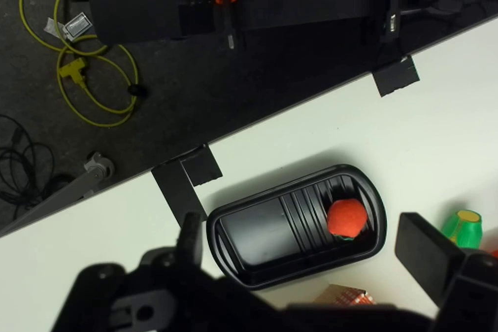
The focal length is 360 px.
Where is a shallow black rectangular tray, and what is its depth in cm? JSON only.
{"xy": [273, 245], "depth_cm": 57.6}
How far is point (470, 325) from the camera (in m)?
0.080
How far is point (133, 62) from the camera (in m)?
1.342
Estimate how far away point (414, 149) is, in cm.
49.2
